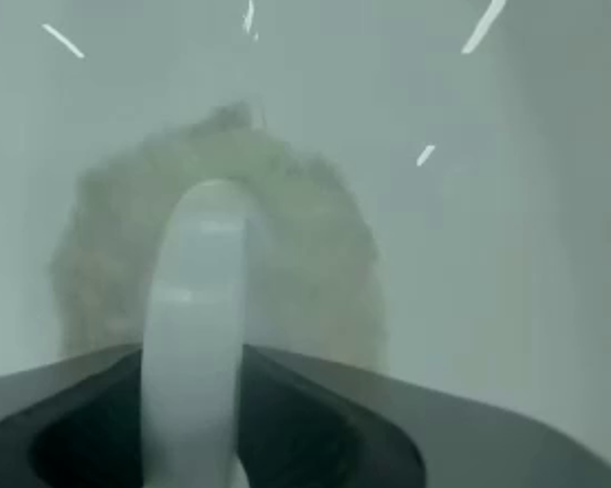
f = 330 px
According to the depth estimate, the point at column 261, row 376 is 4 inches from the camera.
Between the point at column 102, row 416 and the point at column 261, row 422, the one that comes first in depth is the point at column 102, row 416.
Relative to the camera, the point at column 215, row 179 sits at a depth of 5 inches.
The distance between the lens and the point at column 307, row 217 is 5 inches.
